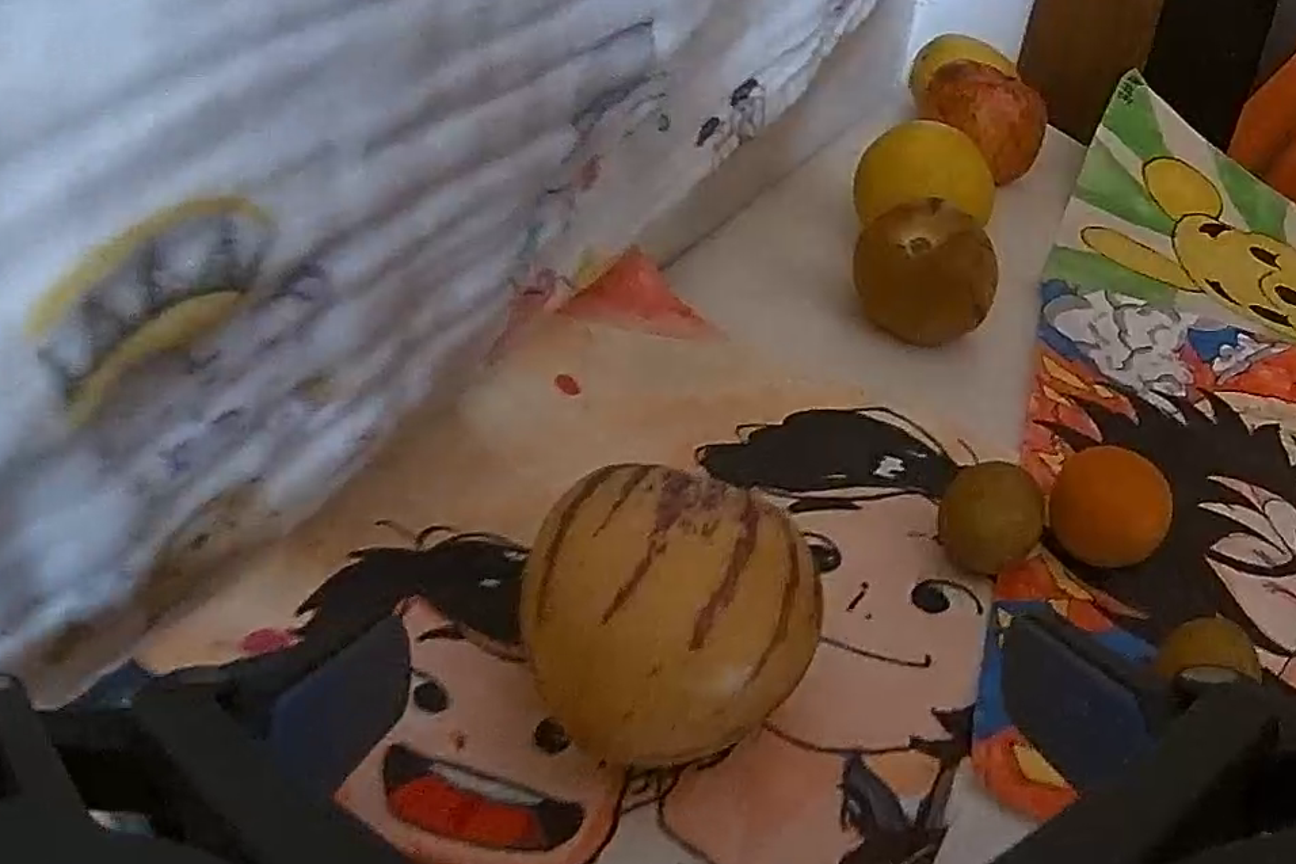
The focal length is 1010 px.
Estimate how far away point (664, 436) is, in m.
0.253
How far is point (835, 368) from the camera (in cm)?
30.3
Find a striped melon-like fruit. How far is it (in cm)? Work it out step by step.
Position in the image: (669, 593)
Edges: (522, 586), (812, 655)
Size in the image = sqrt((812 - 522)^2 + (655 - 586)^2) = 298 px
Physical size: about 4.9 cm
Depth = focal length * physical size / size in the image = 1010 * 4.9 / 298 = 16.6 cm
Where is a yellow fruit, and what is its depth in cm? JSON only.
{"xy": [917, 158], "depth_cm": 35.8}
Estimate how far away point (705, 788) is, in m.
0.170
